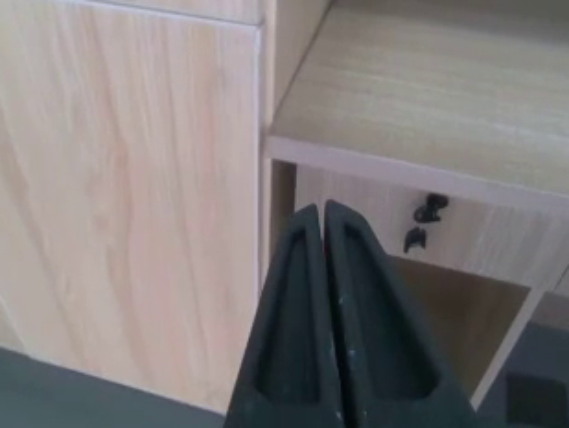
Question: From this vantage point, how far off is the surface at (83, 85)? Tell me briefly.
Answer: The surface at (83, 85) sits about 59.2 cm away.

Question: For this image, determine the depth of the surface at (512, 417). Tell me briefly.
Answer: Somewhere near 108.0 cm.

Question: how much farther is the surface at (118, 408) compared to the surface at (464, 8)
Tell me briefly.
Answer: The surface at (118, 408) is 27.3 cm farther back.

